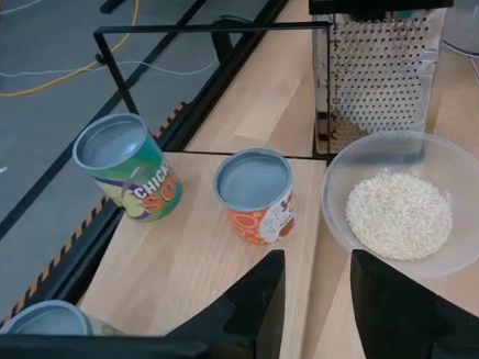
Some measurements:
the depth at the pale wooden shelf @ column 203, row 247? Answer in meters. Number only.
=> 0.327
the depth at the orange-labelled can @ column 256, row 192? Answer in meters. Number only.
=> 0.292
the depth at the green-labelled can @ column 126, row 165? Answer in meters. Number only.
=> 0.287
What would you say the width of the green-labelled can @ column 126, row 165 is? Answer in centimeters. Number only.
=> 6.0
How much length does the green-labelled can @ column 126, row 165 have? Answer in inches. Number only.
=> 4.1
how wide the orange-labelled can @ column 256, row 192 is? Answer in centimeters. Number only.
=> 6.0
